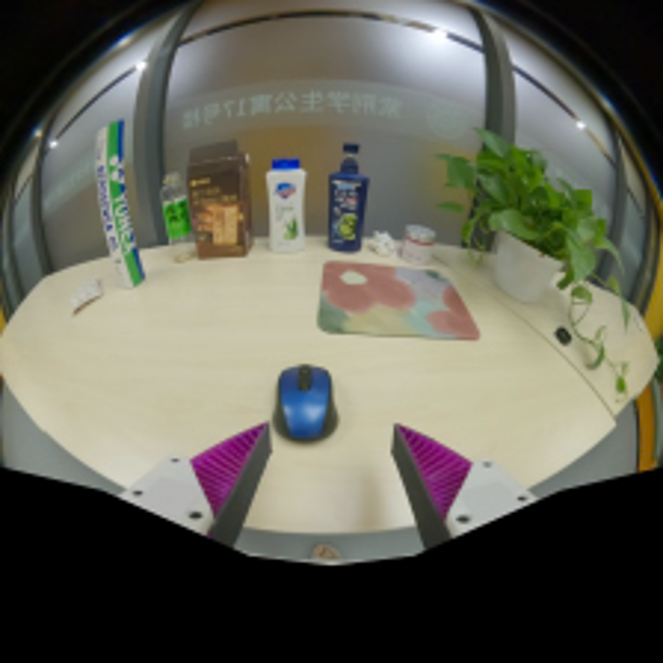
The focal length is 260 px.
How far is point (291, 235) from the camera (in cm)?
50.6
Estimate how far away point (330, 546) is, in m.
0.654
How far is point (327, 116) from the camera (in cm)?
48.1
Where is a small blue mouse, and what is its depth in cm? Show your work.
Position in the image: (306, 409)
Edges: (276, 402), (332, 402)
Size in pixels = 332 - 276 = 56 px
True size ≈ 5.3 cm
Depth = focal length * true size / size in pixels = 260 * 5.3 / 56 = 24.6 cm
